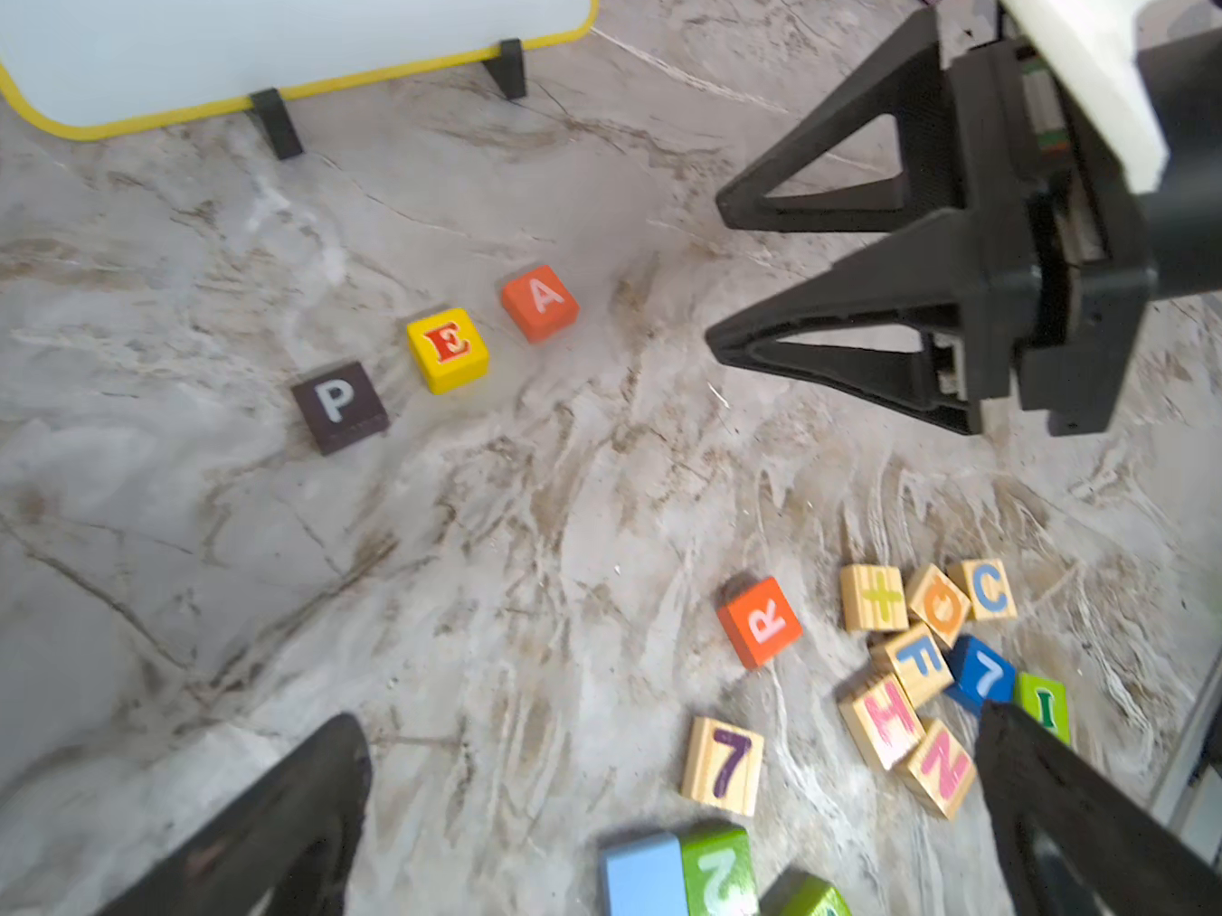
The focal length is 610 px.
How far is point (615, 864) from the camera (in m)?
0.234
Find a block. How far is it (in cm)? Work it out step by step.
Pixel: (450, 353)
Endpoints: (418, 362), (479, 336)
Span in the image = sqrt((479 - 418)^2 + (362 - 336)^2) = 66 px
Real span ≈ 3.0 cm
Depth = focal length * real span / span in the image = 610 * 3.0 / 66 = 27.7 cm
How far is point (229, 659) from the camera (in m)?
0.233
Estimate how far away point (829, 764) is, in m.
0.289
